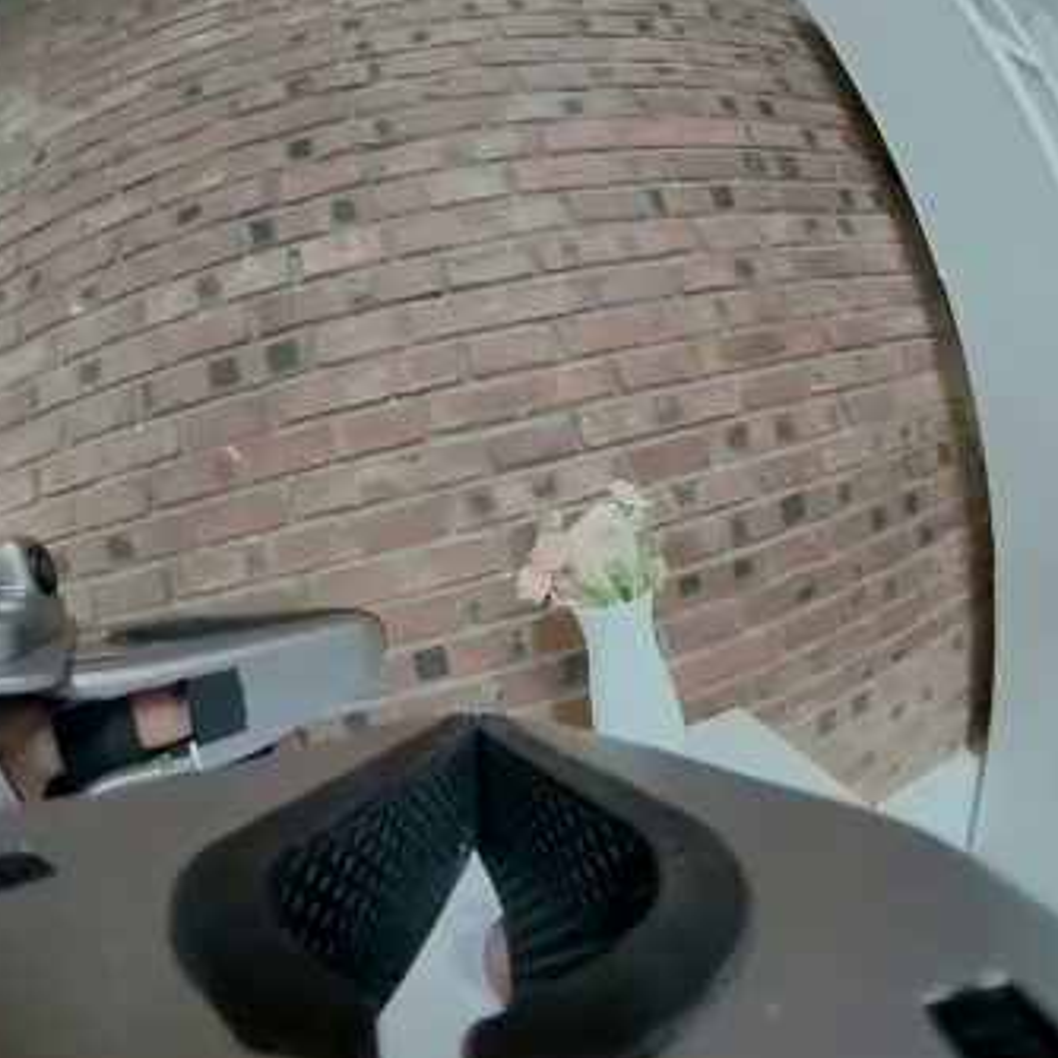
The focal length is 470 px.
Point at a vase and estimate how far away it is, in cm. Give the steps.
Location: (631, 692)
Opposite edges: (590, 687), (665, 674)
Span in the image = √((665 − 590)² + (687 − 674)²) = 76 px
Real span ≈ 7.2 cm
Distance = focal length × real span / span in the image = 470 × 7.2 / 76 = 44.5 cm
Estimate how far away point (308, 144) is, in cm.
54.7
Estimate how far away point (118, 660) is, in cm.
10.0
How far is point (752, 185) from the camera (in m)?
0.61
